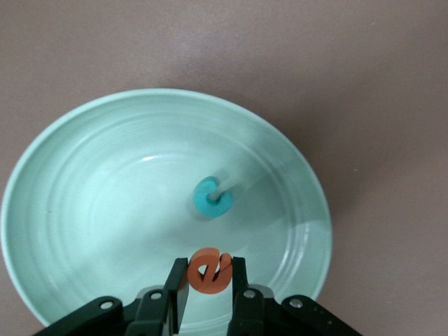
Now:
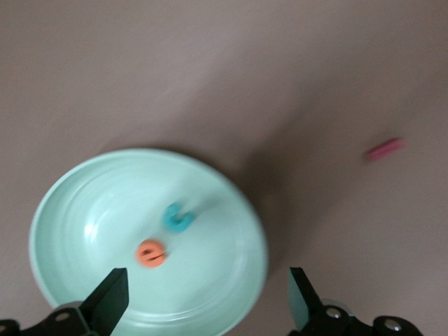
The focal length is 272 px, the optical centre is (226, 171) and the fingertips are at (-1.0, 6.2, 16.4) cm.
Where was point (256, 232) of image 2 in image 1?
[320, 225]
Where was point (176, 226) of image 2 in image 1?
[212, 207]
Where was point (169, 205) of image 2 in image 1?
[203, 178]
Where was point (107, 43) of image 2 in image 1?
out of view
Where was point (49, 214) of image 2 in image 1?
[32, 176]
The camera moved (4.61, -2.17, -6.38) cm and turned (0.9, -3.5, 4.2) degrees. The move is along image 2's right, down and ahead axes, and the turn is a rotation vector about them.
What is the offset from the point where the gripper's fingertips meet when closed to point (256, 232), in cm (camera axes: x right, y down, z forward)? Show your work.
Same point in image 1: (320, 225)
Lens distortion: small
Corrected for the turn = (320, 225) rotated by (-0.9, 3.5, -4.2) degrees = (343, 223)
Disparity in x = 343 - 256 = 87 px
Pixels from centre = 343 - 226 = 117 px
Depth = (focal length * move right - pixels from centre * move ahead) / disparity = (272 * 4.61 - 117 * (-6.38)) / 87 = (1253.92 - (-746.46)) / 87 = 2000.38 / 87 = 23.0 cm
Right of the camera = (x - centre x) * depth / focal length = (256 - 226) * 23.0 / 272 = 2.5 cm
Down from the camera = (y - centre y) * depth / focal length = (232 - 171) * 23.0 / 272 = 5.2 cm
From the fingertips = (right, down, depth) - fingertips = (2.5, 5.2, 23.0) - (-1.0, 6.2, 16.4) = (3.5, -1.0, 6.6) cm
Between the fingers? no
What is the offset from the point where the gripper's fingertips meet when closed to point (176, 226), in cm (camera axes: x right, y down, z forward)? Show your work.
Same point in image 1: (212, 207)
Lens distortion: small
Corrected for the turn = (212, 207) rotated by (-0.9, 3.5, -4.2) degrees = (231, 212)
Disparity in x = 231 - 176 = 55 px
Pixels from centre = 231 - 226 = 5 px
Depth = (focal length * move right - pixels from centre * move ahead) / disparity = (272 * 4.61 - 5 * (-6.38)) / 55 = (1253.92 - (-31.9)) / 55 = 1285.82 / 55 = 23.4 cm
Right of the camera = (x - centre x) * depth / focal length = (176 - 226) * 23.4 / 272 = -4.3 cm
Down from the camera = (y - centre y) * depth / focal length = (226 - 171) * 23.4 / 272 = 4.7 cm
From the fingertips = (right, down, depth) - fingertips = (-4.3, 4.7, 23.4) - (-1.0, 6.2, 16.4) = (-3.3, -1.5, 7.0) cm
Between the fingers? no
